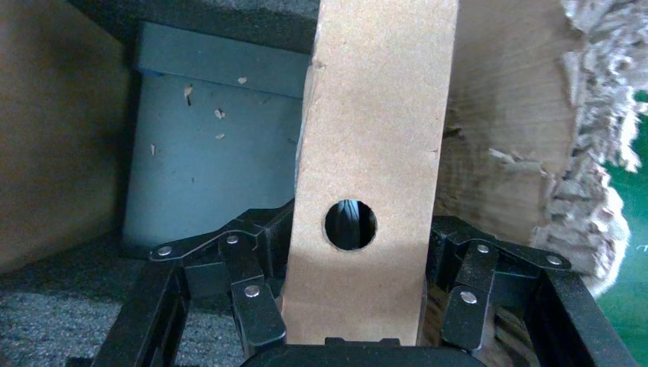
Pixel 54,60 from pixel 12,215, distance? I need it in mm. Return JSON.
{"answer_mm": 124}
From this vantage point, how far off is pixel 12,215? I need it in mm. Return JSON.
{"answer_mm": 244}
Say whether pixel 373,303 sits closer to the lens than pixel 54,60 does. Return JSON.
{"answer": true}
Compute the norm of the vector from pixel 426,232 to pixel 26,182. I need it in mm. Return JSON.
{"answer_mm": 295}
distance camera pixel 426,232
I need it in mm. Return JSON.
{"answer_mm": 120}
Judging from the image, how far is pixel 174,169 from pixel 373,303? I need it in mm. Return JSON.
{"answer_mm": 266}
